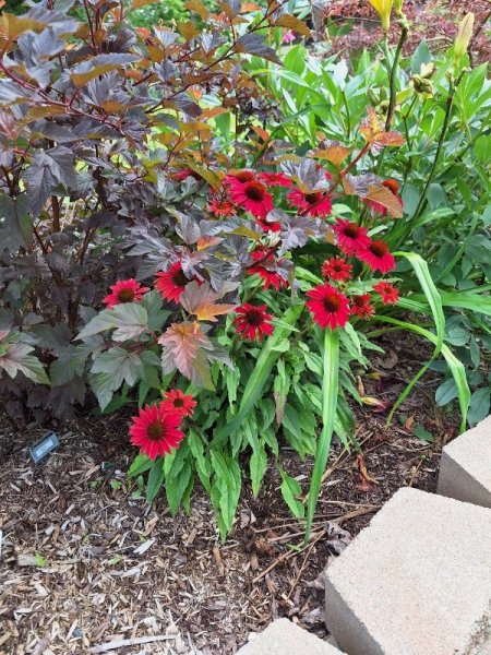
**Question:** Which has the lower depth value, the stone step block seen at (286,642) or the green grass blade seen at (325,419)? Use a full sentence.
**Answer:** In the depth comparison of the stone step block seen at (286,642) and the green grass blade seen at (325,419), the closer one is the stone step block.

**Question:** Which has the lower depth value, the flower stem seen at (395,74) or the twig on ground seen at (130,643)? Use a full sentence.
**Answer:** In the depth comparison of the flower stem seen at (395,74) and the twig on ground seen at (130,643), the closer one is the twig on ground.

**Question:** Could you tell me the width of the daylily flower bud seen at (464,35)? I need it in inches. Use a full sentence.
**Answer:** For the daylily flower bud seen at (464,35), the width is 0.8 in.

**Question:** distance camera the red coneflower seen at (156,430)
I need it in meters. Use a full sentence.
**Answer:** The red coneflower seen at (156,430) appears at a camera distance of 1.326 m.

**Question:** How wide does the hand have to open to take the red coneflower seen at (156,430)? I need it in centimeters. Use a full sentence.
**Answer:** Edge to edge, the red coneflower seen at (156,430) spans 7.2 cm.

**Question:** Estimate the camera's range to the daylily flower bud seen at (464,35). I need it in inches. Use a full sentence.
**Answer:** The camera sees the daylily flower bud seen at (464,35) at a depth of 59.6 in.

